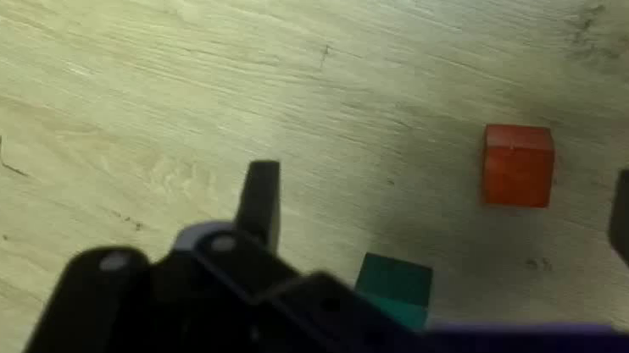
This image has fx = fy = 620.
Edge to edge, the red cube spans 3.9 centimetres.
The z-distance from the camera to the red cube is 36.4 centimetres.
